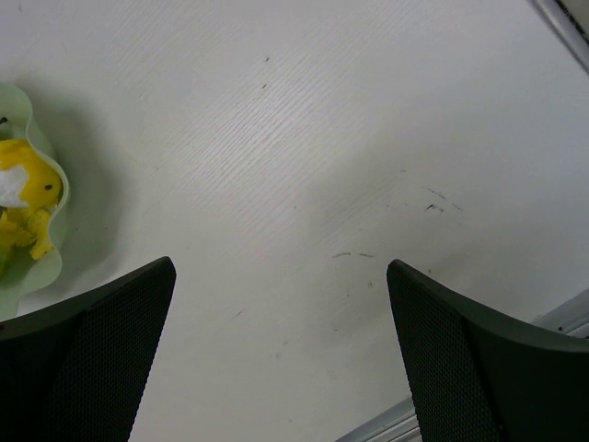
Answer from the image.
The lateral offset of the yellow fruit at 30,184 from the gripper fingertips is 0.228 m to the left.
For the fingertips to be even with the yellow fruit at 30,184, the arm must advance 0.145 m.
